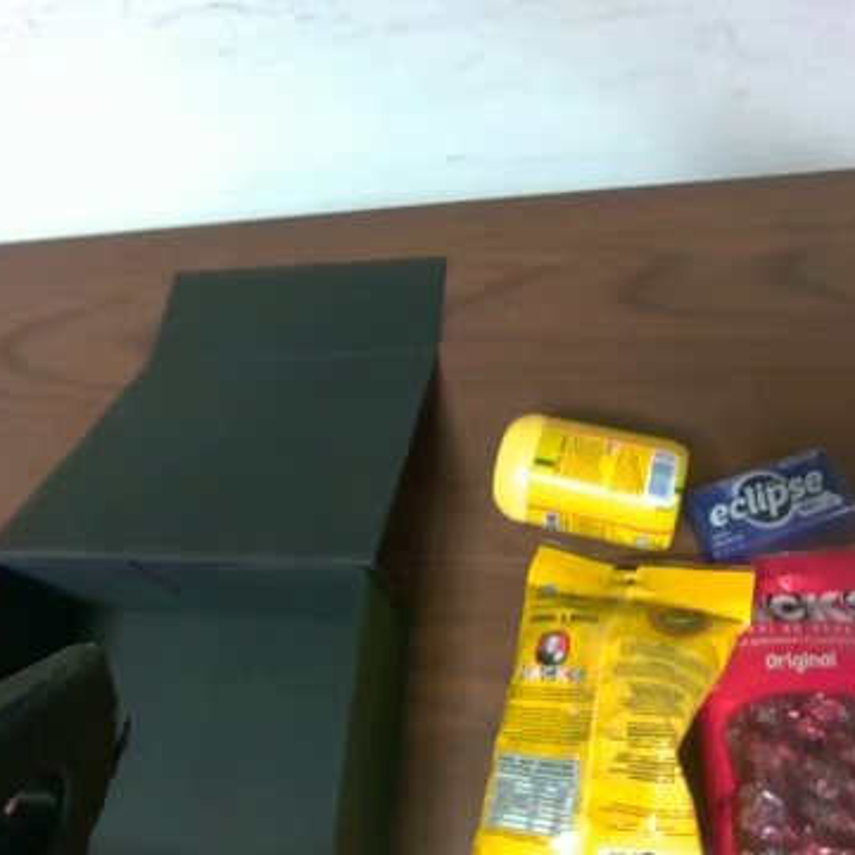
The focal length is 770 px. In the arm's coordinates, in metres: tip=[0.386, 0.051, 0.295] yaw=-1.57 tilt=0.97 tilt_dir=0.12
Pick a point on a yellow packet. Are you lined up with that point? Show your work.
Yellow packet: pixel (630, 628)
Where the gripper would land if it went straight down: (582, 823)
Error right in the image ~ 0.027 m
Error up in the image ~ 0.081 m
Image right, in the arm's axes = (cos(yaw), sin(yaw)) = (cos(-1.57), sin(-1.57)) = (0.001, -1.000)
Image up, in the arm's axes = (-sin(yaw), cos(yaw)) = (1.000, 0.001)
Move = error right * image right + error up * image up = 0.027 * (0.001, -1.000) + 0.081 * (1.000, 0.001) = (0.081, -0.027) m
Target = tip + move = (0.386, 0.051) + (0.081, -0.027) = (0.467, 0.024) m
Distance to move = sqrt(0.081**2 + (-0.027)**2) = 0.085 m
Lined up (within 0.02 m)? 0.085 >= 0.02, so no
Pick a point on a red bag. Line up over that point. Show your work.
Red bag: pixel (834, 597)
Where the gripper would land if it went straight down: (582, 823)
Error right in the image ~ 0.125 m
Error up in the image ~ 0.099 m
Image right, in the arm's axes = (cos(yaw), sin(yaw)) = (cos(-1.57), sin(-1.57)) = (0.001, -1.000)
Image up, in the arm's axes = (-sin(yaw), cos(yaw)) = (1.000, 0.001)
Move = error right * image right + error up * image up = 0.125 * (0.001, -1.000) + 0.099 * (1.000, 0.001) = (0.099, -0.125) m
Target = tip + move = (0.386, 0.051) + (0.099, -0.125) = (0.485, -0.074) m
Distance to move = sqrt(0.099**2 + (-0.125)**2) = 0.159 m
Already lined up (within 0.02 m)? 0.159 >= 0.02, so no
